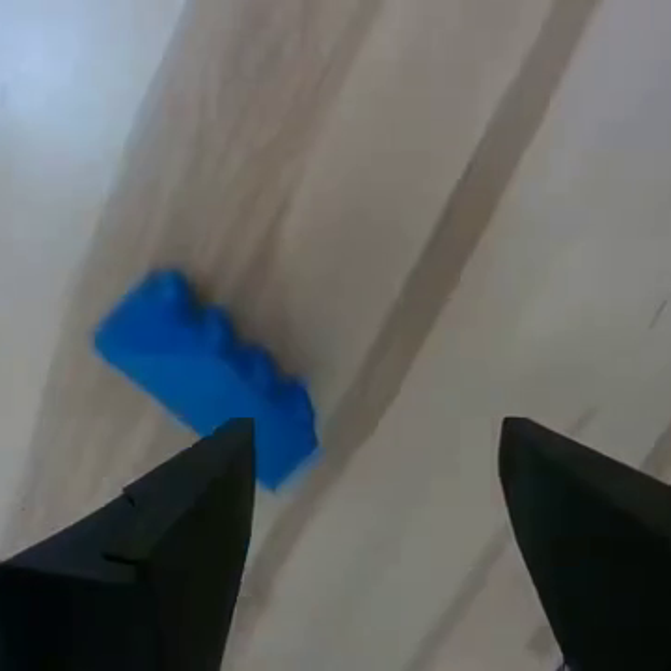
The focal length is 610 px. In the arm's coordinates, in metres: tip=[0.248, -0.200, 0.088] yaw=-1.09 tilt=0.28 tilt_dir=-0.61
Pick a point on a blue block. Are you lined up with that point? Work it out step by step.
Blue block: at (204, 373)
Where the gripper would land: (286, 351)
Error right in the image: about -0.027 m
Error up in the image: about 0.005 m (measured parallel to the ground, though from here the point appears below the landing spot)
Image right, in the arm's axes = (cos(yaw), sin(yaw)) = (cos(-1.09), sin(-1.09)) = (0.462, -0.887)
Image up, in the arm's axes = (-sin(yaw), cos(yaw)) = (0.887, 0.462)
Move = error right * image right + error up * image up = -0.027 * (0.462, -0.887) + 0.005 * (0.887, 0.462) = (-0.008, 0.026) m
Target = tip + move = (0.248, -0.200) + (-0.008, 0.026) = (0.240, -0.174) m
Distance to move = sqrt((-0.008)^2 + 0.026^2) = 0.027 m
Lined up (within 0.02 m)? 0.027 >= 0.02, so no
